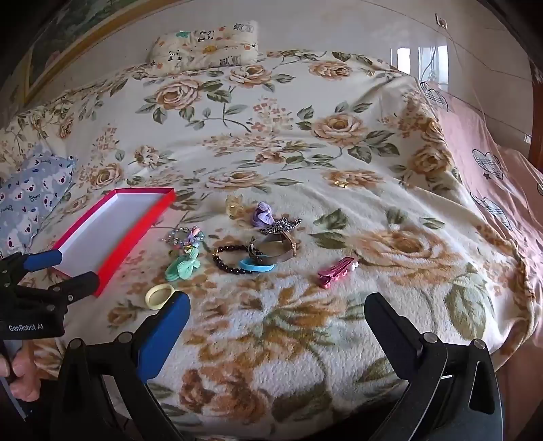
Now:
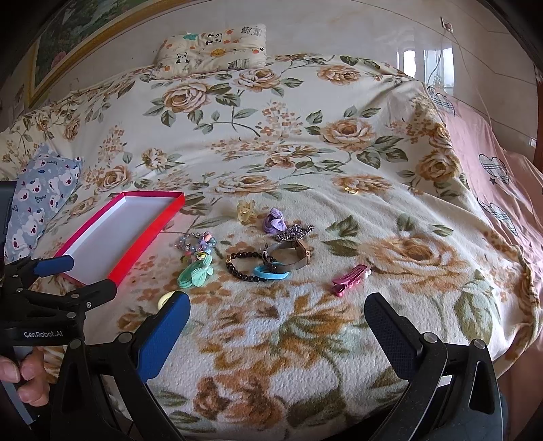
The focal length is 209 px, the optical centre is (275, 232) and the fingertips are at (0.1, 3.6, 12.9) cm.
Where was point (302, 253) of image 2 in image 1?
[288, 246]
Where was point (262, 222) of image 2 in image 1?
[251, 215]
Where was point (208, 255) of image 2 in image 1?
[195, 249]
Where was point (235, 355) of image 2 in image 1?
[219, 347]
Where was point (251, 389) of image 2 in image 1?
[235, 381]
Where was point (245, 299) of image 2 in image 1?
[230, 291]
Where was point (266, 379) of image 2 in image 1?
[250, 371]
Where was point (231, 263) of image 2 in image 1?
[218, 256]
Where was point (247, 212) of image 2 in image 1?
[235, 207]
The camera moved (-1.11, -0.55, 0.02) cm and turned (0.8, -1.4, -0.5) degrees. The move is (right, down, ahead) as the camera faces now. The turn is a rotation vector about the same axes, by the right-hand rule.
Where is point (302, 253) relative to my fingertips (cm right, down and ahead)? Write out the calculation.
Same point in image 1: (288, 246)
Lens distortion: small
With the camera's turn undone = (288, 246) rotated by (-0.8, 1.4, 0.5) degrees = (293, 249)
Shift in x = 293 − 302 = -9 px, too small to triangulate
Depth by eye ≈ 26.2 cm
Right of the camera = (x − centre x) × depth ÷ focal length = (302 − 275) × 26.2 ÷ 209 = 3.4 cm
Down from the camera = (y − centre y) × depth ÷ focal length = (253 − 232) × 26.2 ÷ 209 = 2.6 cm
Offset = (right, down, depth) − fingertips = (3.4, 2.6, 26.2) − (0.1, 3.6, 12.9) = (3.3, -1.0, 13.3) cm
Is that point where the fingertips would close? no
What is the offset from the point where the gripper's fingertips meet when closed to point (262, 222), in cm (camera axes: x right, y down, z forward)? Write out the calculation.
Same point in image 1: (251, 215)
Lens distortion: small
With the camera's turn undone = (251, 215) rotated by (-0.8, 1.4, 0.5) degrees = (256, 218)
Shift in x = 256 − 262 = -6 px, too small to triangulate
Depth by eye ≈ 34.6 cm
Right of the camera ≈ -2.0 cm
Down from the camera ≈ -1.7 cm
Offset = (right, down, depth) − fingertips = (-2.0, -1.7, 34.6) − (0.1, 3.6, 12.9) = (-2.1, -5.3, 21.7) cm
Is that point where the fingertips would close? no
